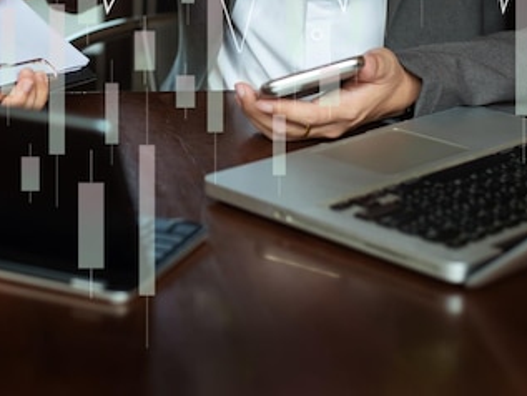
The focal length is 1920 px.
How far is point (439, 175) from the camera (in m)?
1.49
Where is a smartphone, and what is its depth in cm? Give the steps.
Location: (313, 79)
Edges: (261, 94), (364, 62)
Span in pixels = √((364 - 261)² + (94 - 62)²) = 108 px
Actual span ≈ 9.2 cm
Distance = focal length · actual span / span in pixels = 1920 · 9.2 / 108 = 163.6 cm
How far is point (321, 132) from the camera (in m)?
1.66
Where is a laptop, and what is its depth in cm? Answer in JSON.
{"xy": [2, 195], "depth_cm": 132.7}
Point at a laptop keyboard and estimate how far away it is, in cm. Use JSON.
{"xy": [163, 238], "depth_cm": 139.1}
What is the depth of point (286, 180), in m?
1.50
